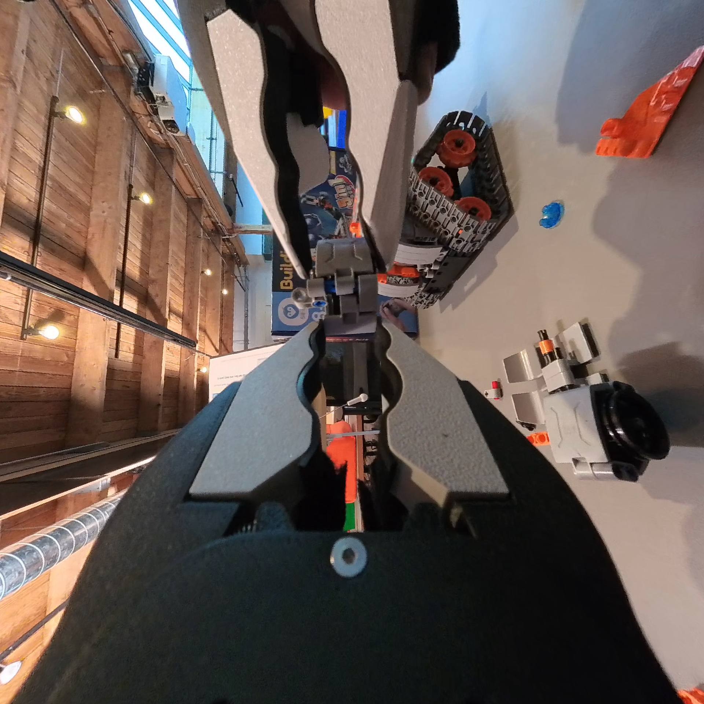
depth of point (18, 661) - 91.7in
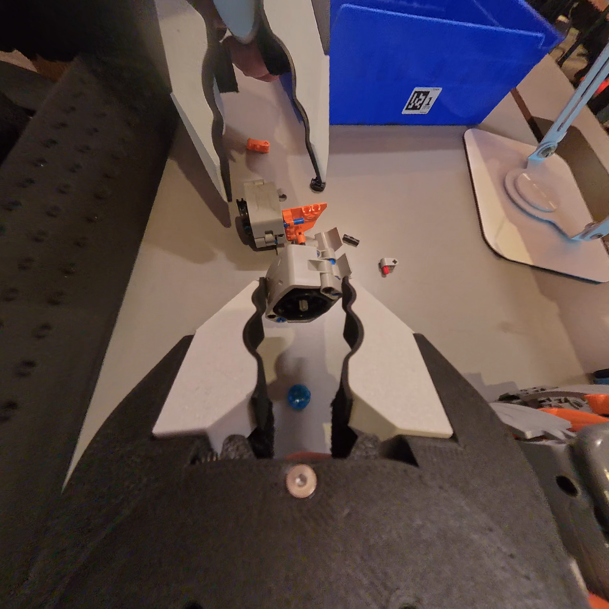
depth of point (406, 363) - 3.2in
